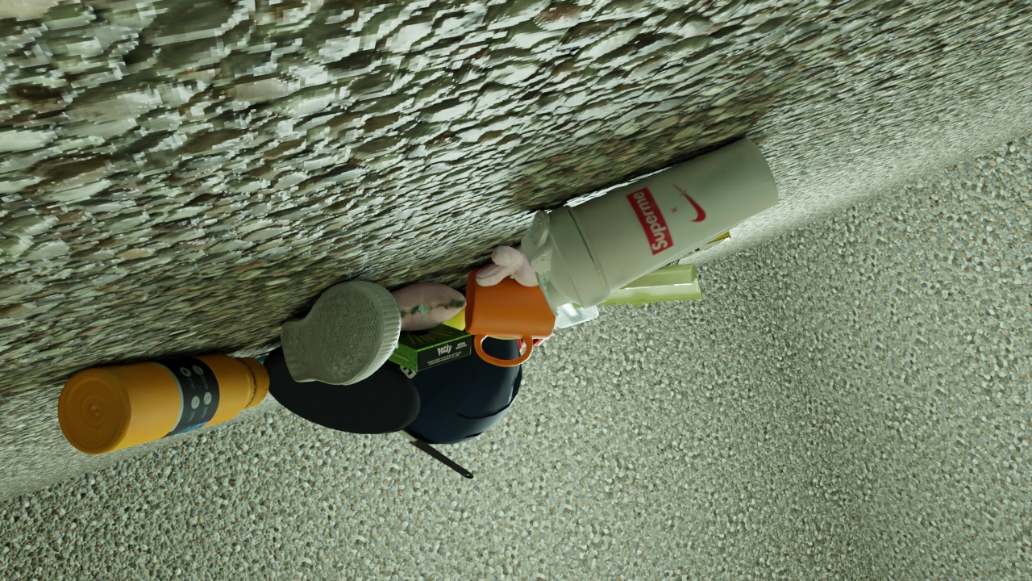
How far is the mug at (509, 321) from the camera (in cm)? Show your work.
Edges: (509, 278), (509, 366)
Actual span parallel to the image plane ≈ 10.4 cm
Span in pixels = 366 − 278 = 88 px
Focal length ≈ 740 px
Depth = focal length × actual span ÷ span in pixels = 740 × 10.4 ÷ 88 = 87.5 cm
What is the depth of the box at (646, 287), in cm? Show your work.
Edges: (601, 303), (701, 292)
Actual span parallel to the image plane ≈ 13.6 cm
Span in pixels = √((701 − 601)² + (303 − 292)²) = 101 px
Depth = focal length × actual span ÷ span in pixels = 740 × 13.6 ÷ 101 = 99.6 cm
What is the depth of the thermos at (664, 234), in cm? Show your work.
Edges: (535, 271), (776, 184)
Actual span parallel to the image plane ≈ 23.0 cm
Span in pixels = √((776 − 535)² + (271 − 184)²) = 256 px
Depth = focal length × actual span ÷ span in pixels = 740 × 23.0 ÷ 256 = 66.5 cm
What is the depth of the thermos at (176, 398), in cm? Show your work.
Edges: (58, 420), (267, 373)
Actual span parallel to the image plane ≈ 21.7 cm
Span in pixels = √((267 − 58)² + (420 − 373)²) = 214 px
Depth = focal length × actual span ÷ span in pixels = 740 × 21.7 ÷ 214 = 75.0 cm
